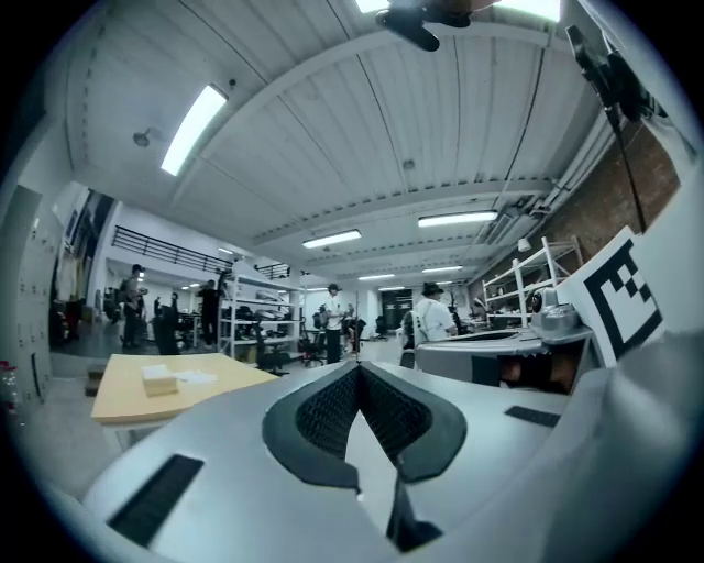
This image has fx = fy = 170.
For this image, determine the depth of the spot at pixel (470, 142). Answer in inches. It's 48.6 in away.
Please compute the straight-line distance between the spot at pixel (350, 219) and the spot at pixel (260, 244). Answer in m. That's roughly 2.031 m.
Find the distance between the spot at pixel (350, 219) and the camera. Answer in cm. About 279.8 cm from the camera.
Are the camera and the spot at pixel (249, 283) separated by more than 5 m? No.
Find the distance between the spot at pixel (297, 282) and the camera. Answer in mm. Roughly 4579 mm from the viewpoint.
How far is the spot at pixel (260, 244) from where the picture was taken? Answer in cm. 324.4 cm or so.
